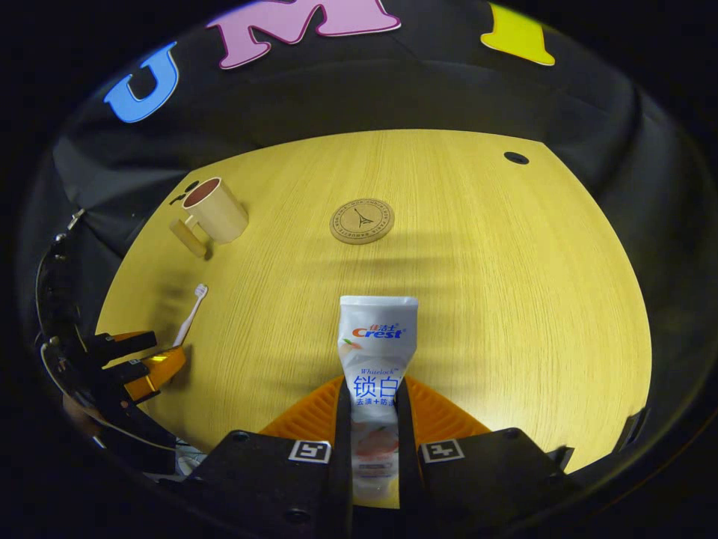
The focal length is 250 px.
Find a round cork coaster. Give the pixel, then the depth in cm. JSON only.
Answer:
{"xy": [361, 220], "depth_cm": 34.7}

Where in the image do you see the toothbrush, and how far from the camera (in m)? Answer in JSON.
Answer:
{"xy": [184, 329], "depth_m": 0.288}

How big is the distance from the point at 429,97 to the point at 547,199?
345 mm

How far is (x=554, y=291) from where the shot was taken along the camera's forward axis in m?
0.225

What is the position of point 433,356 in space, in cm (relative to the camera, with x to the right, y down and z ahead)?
(7.5, 10.0, 22.0)

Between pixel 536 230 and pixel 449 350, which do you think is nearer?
pixel 449 350

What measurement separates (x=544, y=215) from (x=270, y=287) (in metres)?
0.432

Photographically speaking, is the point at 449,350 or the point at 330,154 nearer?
the point at 449,350

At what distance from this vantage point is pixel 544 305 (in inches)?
8.65

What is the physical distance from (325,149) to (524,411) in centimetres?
65.6

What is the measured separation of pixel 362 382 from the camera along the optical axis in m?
0.120

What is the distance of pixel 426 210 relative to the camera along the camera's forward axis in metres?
0.337

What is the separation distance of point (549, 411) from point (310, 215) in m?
0.452

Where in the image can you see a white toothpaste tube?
(376,352)

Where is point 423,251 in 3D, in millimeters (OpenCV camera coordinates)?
(82, -26, 297)

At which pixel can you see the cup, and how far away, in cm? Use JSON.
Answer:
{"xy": [212, 212], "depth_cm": 31.3}

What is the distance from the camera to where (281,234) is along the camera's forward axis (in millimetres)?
363

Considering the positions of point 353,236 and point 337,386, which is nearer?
point 337,386

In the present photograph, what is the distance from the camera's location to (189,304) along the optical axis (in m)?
0.315

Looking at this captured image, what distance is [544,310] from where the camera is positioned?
217 mm

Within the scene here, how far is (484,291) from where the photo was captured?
0.249 meters
